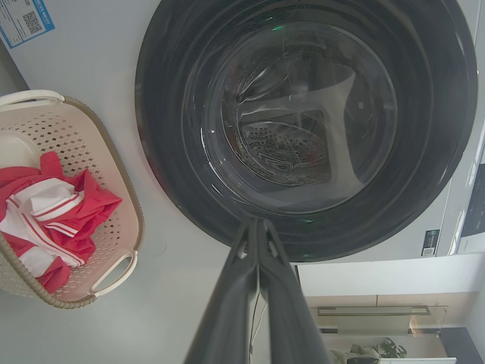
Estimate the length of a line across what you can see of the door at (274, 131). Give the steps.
Actual size ≈ 43.8 cm
Edges: (139, 131), (471, 131)
Size in the image = 471 - 139 = 332 px
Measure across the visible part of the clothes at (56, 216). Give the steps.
Actual size ≈ 17.6 cm
Edges: (7, 167), (92, 253)
Size in the image = sqrt((92 - 7)^2 + (253 - 167)^2) = 121 px
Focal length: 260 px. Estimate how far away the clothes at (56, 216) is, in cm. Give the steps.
Depth = focal length * actual size / size in the image = 260 * 17.6 / 121 = 37.8 cm
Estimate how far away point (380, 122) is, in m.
0.36
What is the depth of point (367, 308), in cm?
285.4
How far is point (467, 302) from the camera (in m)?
2.63
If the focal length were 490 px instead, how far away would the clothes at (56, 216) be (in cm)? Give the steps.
Depth = focal length * actual size / size in the image = 490 * 17.6 / 121 = 71.3 cm
